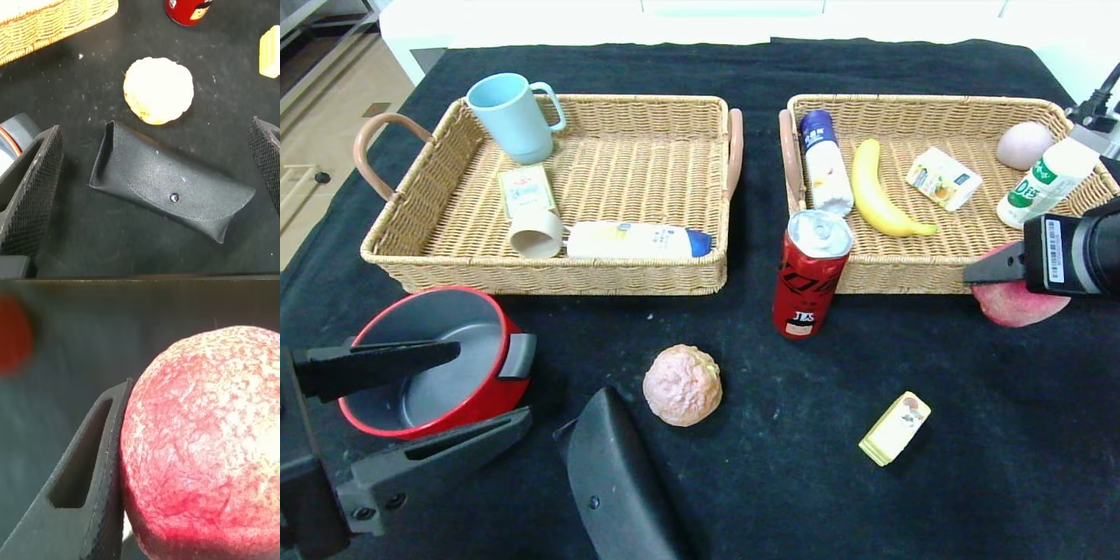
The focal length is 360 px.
Prompt: Tell me the distance from the camera to the surface at (x=19, y=358). Roughly is fine.
Response: approximately 25 cm

Prompt: quick q: the red peach near (x=232, y=450) farther from cam than the surface at (x=53, y=364)?
Response: no

Prompt: Find the real distance, not the image one, between the red peach near (x=232, y=450) and the surface at (x=95, y=501). Roughly is fine.
Response: approximately 4 cm

Prompt: how much further is the surface at (x=24, y=481) than the surface at (x=97, y=470) from the cam
Roughly is fine.
Response: approximately 19 cm

Prompt: How far does the camera sit from the surface at (x=64, y=437)? Roughly is fine.
Response: approximately 27 cm

Prompt: Distance from the surface at (x=19, y=358) to the surface at (x=64, y=437)? Roughly is fine.
Response: approximately 6 cm

Prompt: Are the camera and the surface at (x=54, y=506) separated by more than 20 cm?
Response: no

Prompt: What's the depth to the surface at (x=95, y=501)? Roughly is fine.
Response: approximately 9 cm

